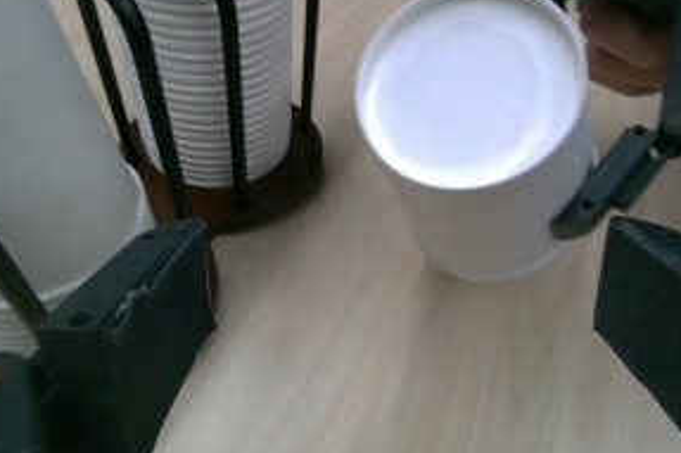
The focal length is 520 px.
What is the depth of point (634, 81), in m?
0.216
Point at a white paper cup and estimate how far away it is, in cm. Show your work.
Location: (473, 65)
Edge pixels: (368, 142), (585, 119)
Span in the image = sqrt((585 - 368)^2 + (142 - 119)^2) = 218 px
Real span ≈ 5.0 cm
Depth = focal length * real span / span in the image = 520 * 5.0 / 218 = 11.9 cm
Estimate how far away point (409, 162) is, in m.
0.125
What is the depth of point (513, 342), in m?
0.227
